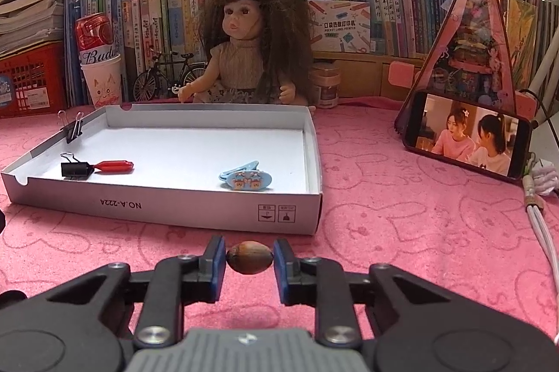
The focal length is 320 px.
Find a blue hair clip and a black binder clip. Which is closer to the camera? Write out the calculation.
Blue hair clip: at (244, 178), depth ≈ 28.5 cm
Black binder clip: at (72, 128), depth ≈ 36.3 cm
Compare the depths: 28.5 < 36.3
Closer to the camera: blue hair clip
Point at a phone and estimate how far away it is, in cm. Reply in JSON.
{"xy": [466, 134], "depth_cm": 32.2}
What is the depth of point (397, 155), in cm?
35.5
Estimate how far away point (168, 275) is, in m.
0.084
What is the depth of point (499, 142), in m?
0.294
